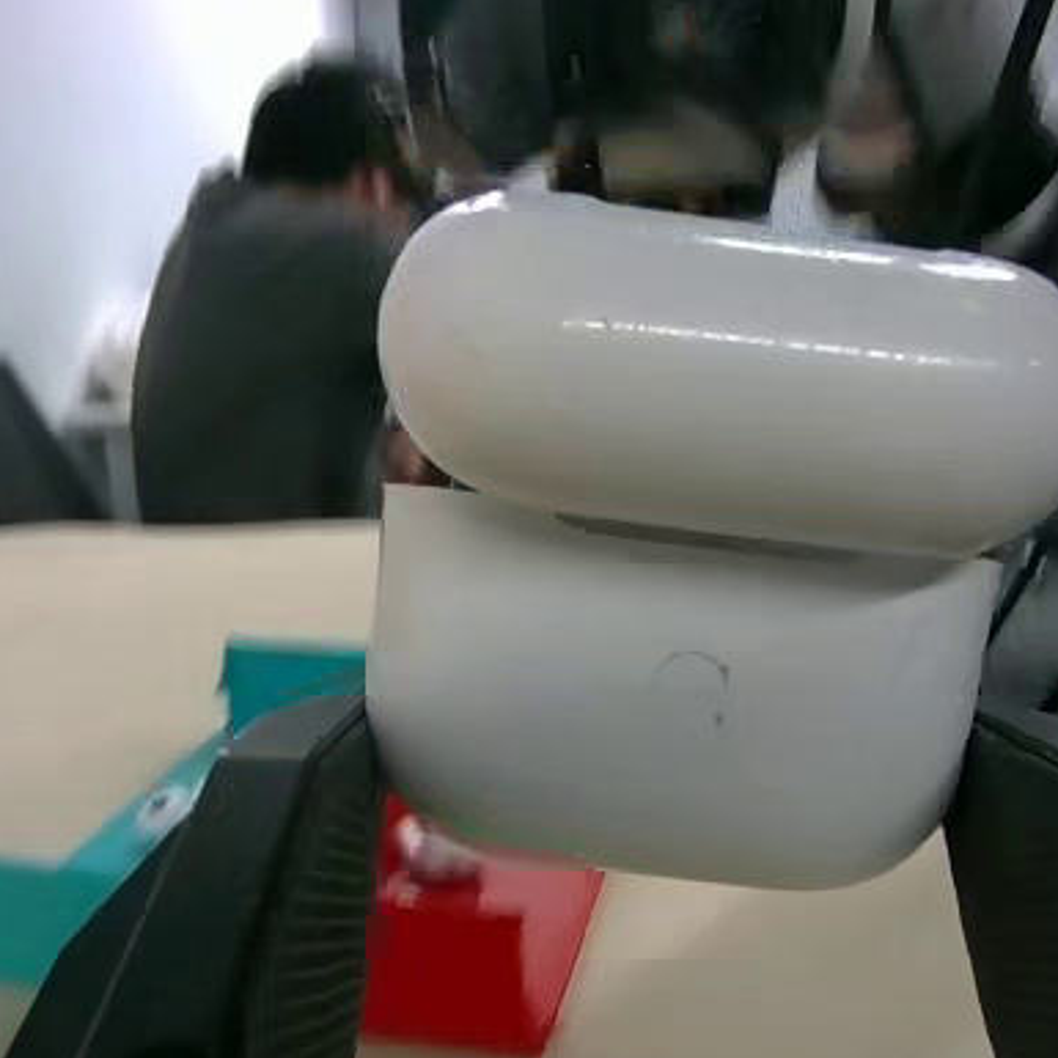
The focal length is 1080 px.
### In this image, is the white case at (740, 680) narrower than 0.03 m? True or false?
False

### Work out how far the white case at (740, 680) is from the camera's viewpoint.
It's 3.3 in away.

